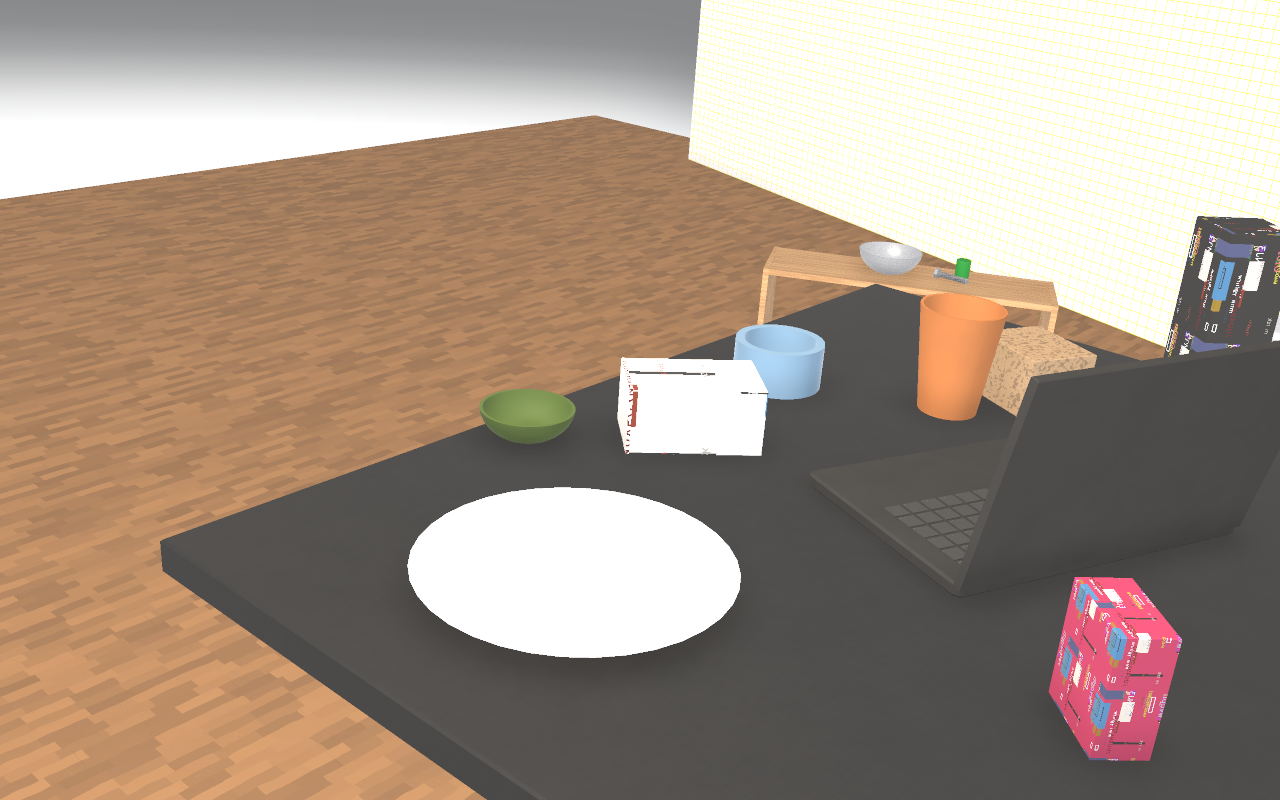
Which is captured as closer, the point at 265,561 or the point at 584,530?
the point at 265,561

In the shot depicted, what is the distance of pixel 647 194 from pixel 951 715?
199.16 inches

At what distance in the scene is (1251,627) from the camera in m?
0.97

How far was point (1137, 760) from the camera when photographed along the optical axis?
81.6 centimetres

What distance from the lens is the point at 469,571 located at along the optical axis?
0.96 m

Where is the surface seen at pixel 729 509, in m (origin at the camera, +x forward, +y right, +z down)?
(1.095, 0.076, 0.092)

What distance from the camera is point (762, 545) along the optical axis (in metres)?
1.04

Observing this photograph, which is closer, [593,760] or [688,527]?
[593,760]

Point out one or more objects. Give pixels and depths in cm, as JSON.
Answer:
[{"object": "plate", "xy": [574, 572], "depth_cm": 97.4}, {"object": "cup", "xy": [956, 352], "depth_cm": 127.0}]

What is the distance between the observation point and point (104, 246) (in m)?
4.55

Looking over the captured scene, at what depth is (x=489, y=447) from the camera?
3.855 ft

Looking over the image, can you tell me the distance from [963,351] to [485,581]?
0.56 meters

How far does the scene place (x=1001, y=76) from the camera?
473.2cm

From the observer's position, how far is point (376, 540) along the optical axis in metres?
1.01

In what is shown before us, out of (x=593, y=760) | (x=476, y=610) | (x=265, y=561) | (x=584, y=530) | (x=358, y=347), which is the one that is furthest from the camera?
(x=358, y=347)

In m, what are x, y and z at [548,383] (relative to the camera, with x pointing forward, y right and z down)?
(3.667, -0.259, -0.047)

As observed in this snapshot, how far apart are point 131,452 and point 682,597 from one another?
2.48m

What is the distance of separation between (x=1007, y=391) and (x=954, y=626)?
17.68 inches
